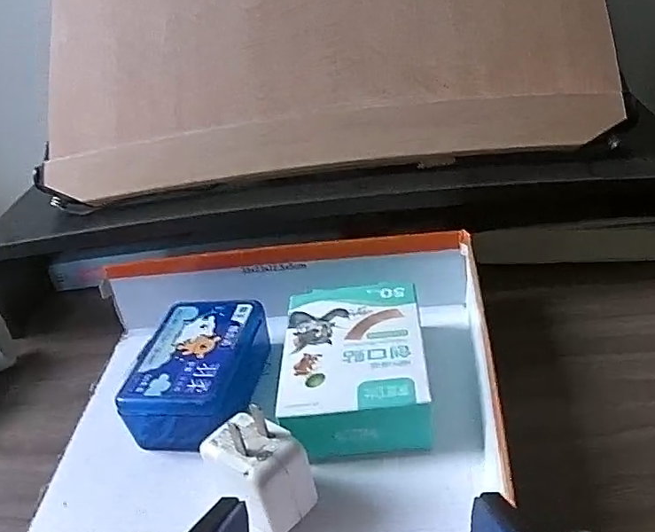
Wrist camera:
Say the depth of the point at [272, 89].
roughly 16.3 inches
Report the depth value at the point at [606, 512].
roughly 9.8 inches
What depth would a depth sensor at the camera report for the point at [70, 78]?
roughly 17.4 inches
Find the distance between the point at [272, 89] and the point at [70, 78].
roughly 6.1 inches
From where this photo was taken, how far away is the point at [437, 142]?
roughly 15.1 inches
